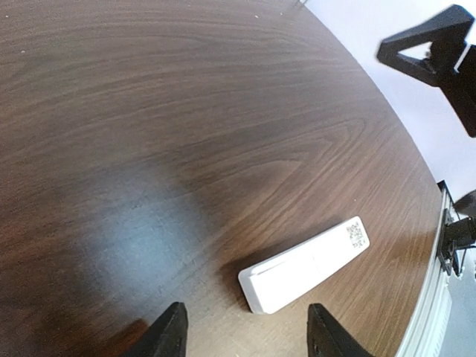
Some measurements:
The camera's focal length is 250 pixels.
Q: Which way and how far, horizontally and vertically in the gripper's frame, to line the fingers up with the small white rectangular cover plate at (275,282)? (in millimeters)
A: Right 20 mm, then down 42 mm.
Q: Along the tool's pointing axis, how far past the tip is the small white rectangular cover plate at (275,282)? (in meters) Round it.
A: 0.06 m.
